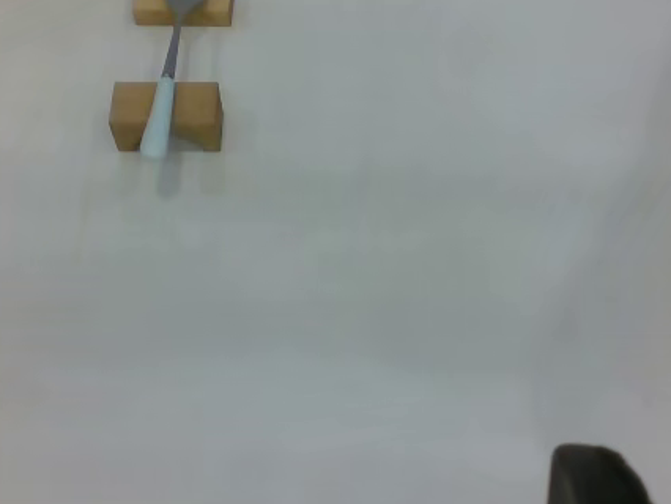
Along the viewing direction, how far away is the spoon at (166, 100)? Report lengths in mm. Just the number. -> 539
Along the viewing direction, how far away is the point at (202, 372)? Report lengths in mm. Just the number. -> 496
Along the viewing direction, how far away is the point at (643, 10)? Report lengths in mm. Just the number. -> 624
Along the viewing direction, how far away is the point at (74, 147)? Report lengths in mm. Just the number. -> 563
